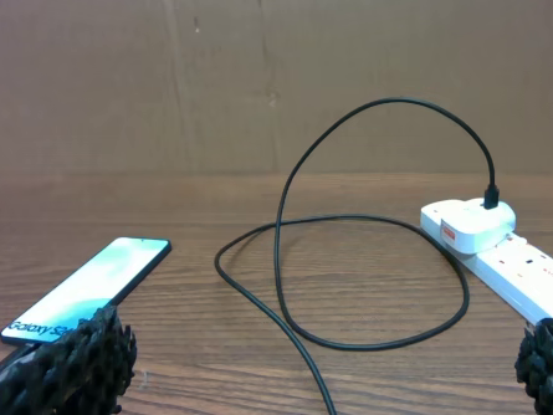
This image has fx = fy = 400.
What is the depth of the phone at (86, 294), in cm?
37.8
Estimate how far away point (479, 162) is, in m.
0.616
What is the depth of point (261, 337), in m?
0.341
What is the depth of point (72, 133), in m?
0.674
